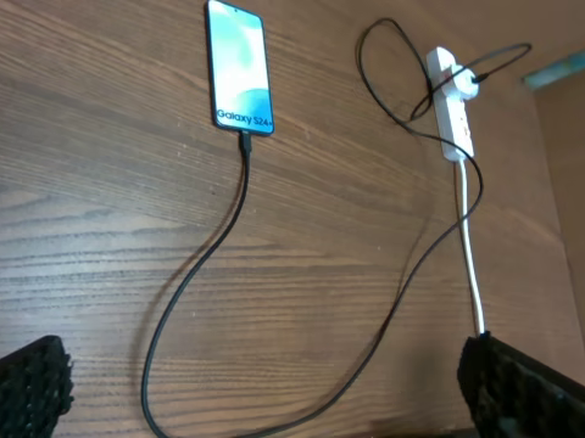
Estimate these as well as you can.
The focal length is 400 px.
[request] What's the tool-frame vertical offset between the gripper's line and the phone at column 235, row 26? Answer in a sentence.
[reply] That's 7.3cm up, gripper frame.
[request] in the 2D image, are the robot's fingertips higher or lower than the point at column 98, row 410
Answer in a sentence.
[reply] In the 2D image, the robot's fingertips appear higher than the point at column 98, row 410.
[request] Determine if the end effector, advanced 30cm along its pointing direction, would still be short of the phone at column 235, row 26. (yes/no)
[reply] Yes.
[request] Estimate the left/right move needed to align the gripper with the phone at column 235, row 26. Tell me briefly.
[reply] Close to 2.5cm to the left.
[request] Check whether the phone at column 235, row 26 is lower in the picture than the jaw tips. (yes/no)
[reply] No.
